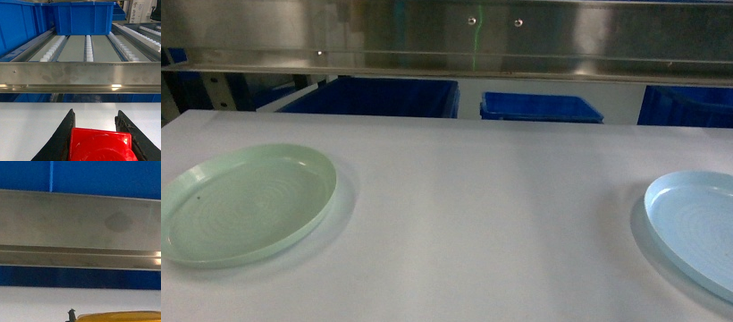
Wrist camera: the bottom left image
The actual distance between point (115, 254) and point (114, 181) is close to 98 millimeters.
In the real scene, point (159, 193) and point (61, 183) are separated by 108 millimeters, point to point.
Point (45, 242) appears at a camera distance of 357 millimeters.
